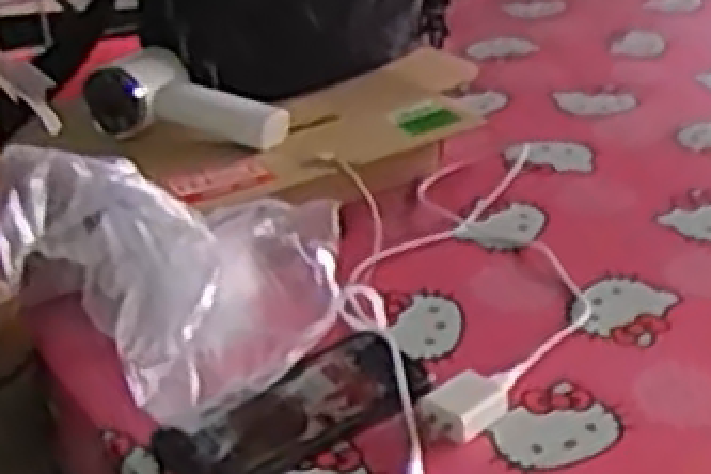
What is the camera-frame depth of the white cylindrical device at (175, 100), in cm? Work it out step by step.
Edges: (81, 92), (286, 109)
True span across the view ≈ 15.9 cm
Span in pixels = √((286 - 81)² + (109 - 92)²) = 206 px
Focal length ≈ 1270 px
Depth = focal length × true span / span in pixels = 1270 × 15.9 / 206 = 98.0 cm
